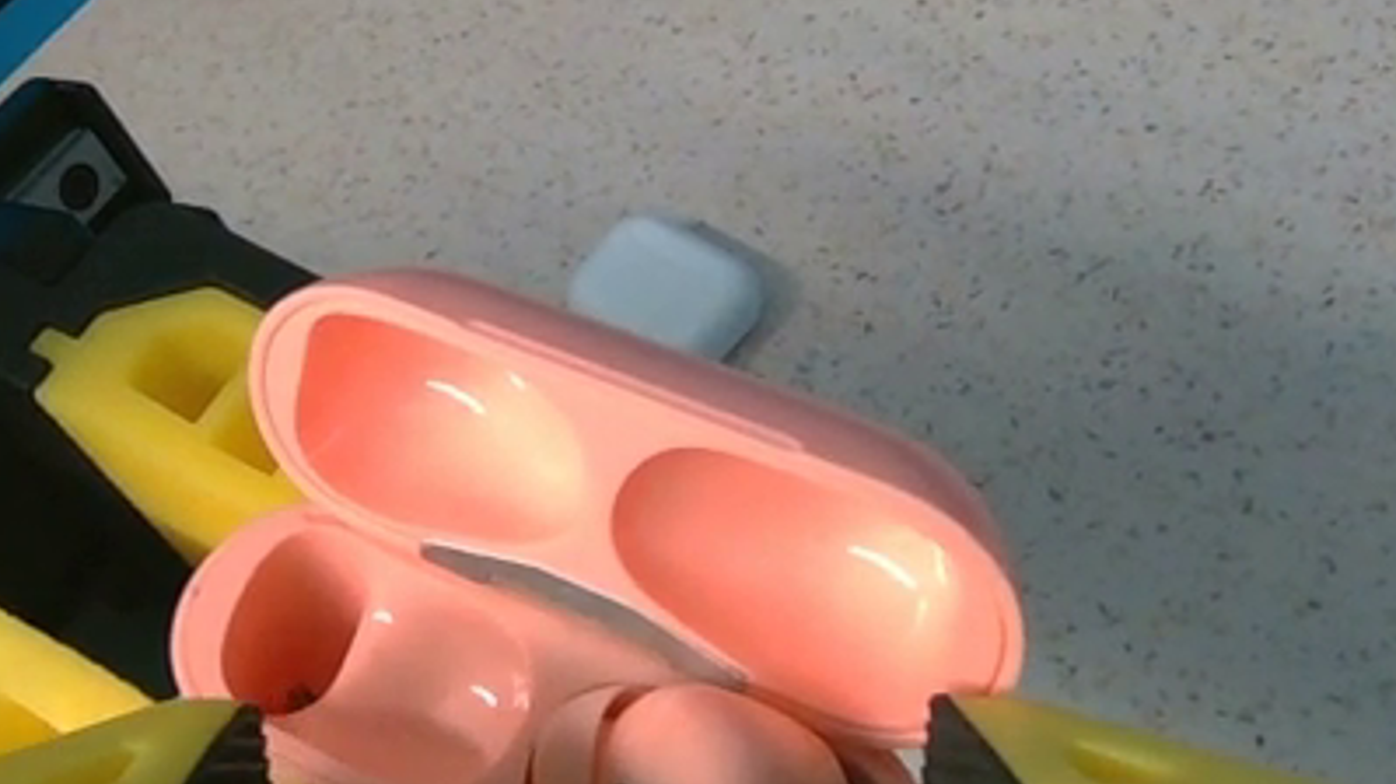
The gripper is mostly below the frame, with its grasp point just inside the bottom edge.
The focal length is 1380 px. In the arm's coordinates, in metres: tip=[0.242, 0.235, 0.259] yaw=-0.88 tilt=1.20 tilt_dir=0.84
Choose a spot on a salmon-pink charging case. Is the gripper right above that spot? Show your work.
Salmon-pink charging case: at (502, 614)
Where the gripper would land: (605, 780)
Offset right in the picture ≈ -0.008 m
Offset up in the picture ≈ 0.013 m
Picture right, in the arm's axes = (cos(yaw), sin(yaw)) = (cos(-0.88), sin(-0.88)) = (0.637, -0.771)
Picture up, in the arm's axes = (-sin(yaw), cos(yaw)) = (0.771, 0.637)
Move = offset right × picture right + offset up × picture up = -0.008 × (0.637, -0.771) + 0.013 × (0.771, 0.637) = (0.005, 0.014) m
Goal = tip + move = (0.242, 0.235) + (0.005, 0.014) = (0.247, 0.249) m
Distance to move = √(0.005² + 0.014²) = 0.015 m
Lined up (within 0.02 m)? 0.015 < 0.02, so yes
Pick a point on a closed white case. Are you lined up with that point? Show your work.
Closed white case: at (673, 285)
Where the gripper would land: (605, 780)
Offset right in the picture ≈ -0.056 m, ignoring height (the point only appears right of the landing spot because of the viewpoint)
Offset up in the picture ≈ 0.232 m
Picture right, in the arm's axes = (cos(yaw), sin(yaw)) = (cos(-0.88), sin(-0.88)) = (0.637, -0.771)
Picture up, in the arm's axes = (-sin(yaw), cos(yaw)) = (0.771, 0.637)
Move = offset right × picture right + offset up × picture up = -0.056 × (0.637, -0.771) + 0.232 × (0.771, 0.637) = (0.143, 0.191) m
Goal = tip + move = (0.242, 0.235) + (0.143, 0.191) = (0.385, 0.426) m
Distance to move = √(0.143² + 0.191²) = 0.239 m
Lined up (within 0.02 m)? 0.239 ≥ 0.02, so no
